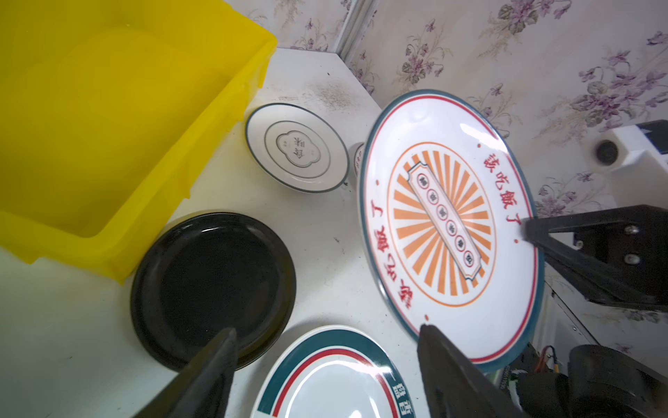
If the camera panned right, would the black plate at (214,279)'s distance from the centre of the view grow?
Yes.
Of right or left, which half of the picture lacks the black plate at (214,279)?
Right.
